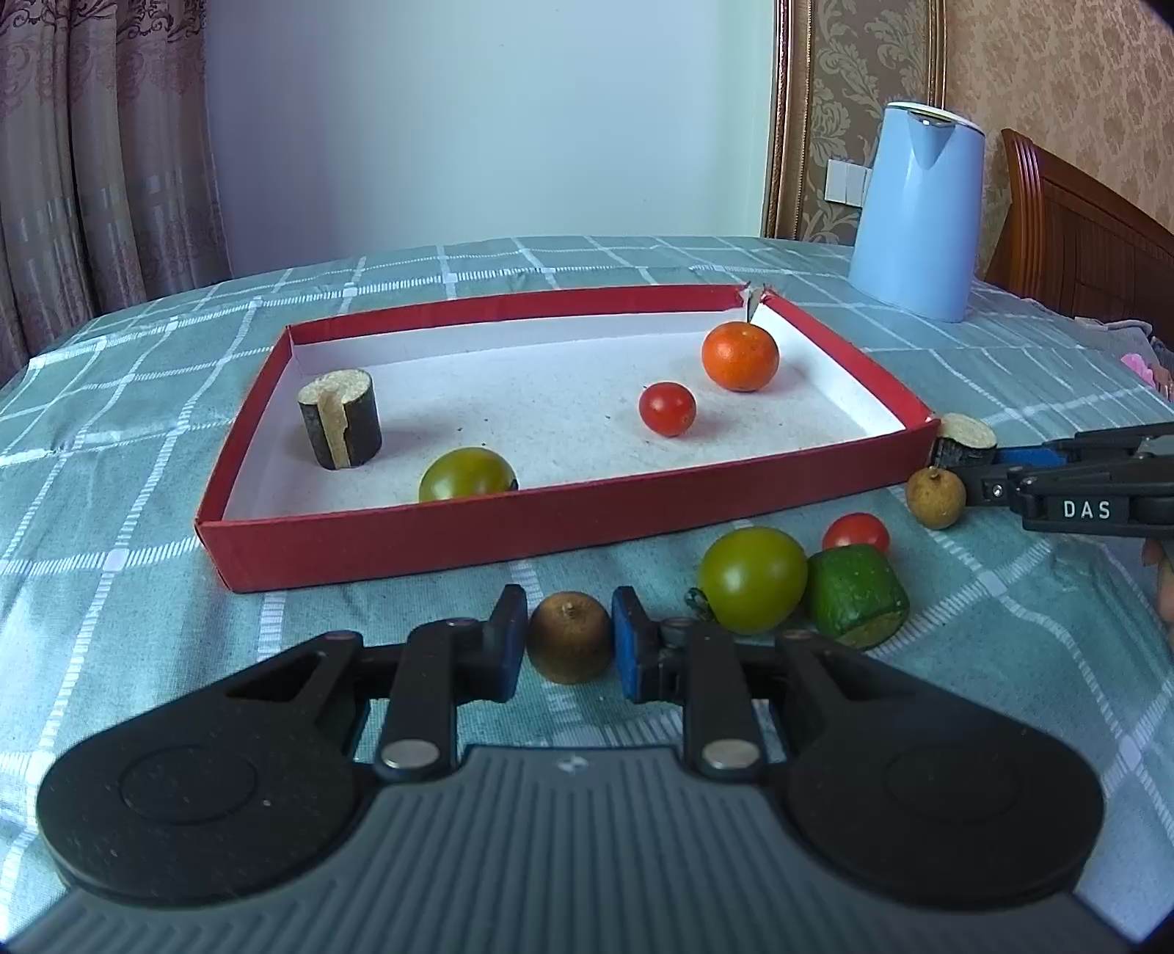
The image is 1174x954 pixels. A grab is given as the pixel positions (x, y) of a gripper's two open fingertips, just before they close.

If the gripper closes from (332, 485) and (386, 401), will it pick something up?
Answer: Yes

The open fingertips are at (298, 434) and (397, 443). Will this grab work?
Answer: Yes

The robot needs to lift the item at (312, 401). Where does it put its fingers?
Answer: [[288, 453], [404, 423]]

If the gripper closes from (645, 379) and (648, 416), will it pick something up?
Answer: No

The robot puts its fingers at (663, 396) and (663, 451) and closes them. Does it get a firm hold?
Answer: Yes

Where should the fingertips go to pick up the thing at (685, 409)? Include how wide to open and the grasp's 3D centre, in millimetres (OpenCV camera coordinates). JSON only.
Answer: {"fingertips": [[595, 434], [726, 412]], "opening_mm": 72, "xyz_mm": [44, -21, 258]}

